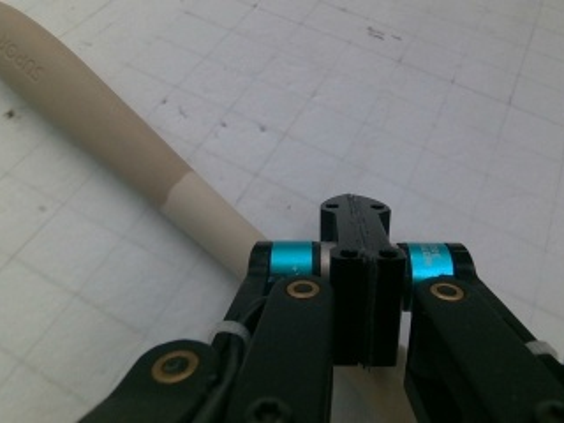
From the camera's viewpoint, the farther of the point at (136, 342) and the point at (106, 185) is the point at (106, 185).
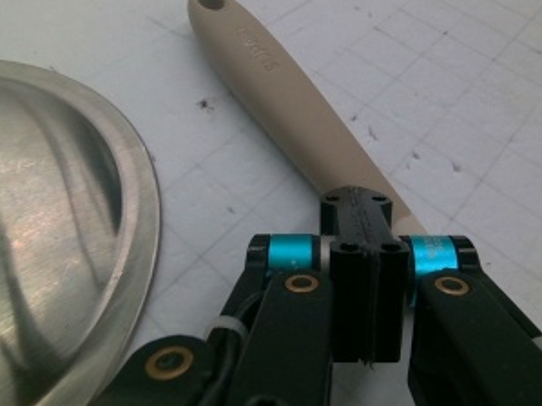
From the camera's viewpoint, the farther of the point at (122, 118) and the point at (95, 392) is the point at (122, 118).
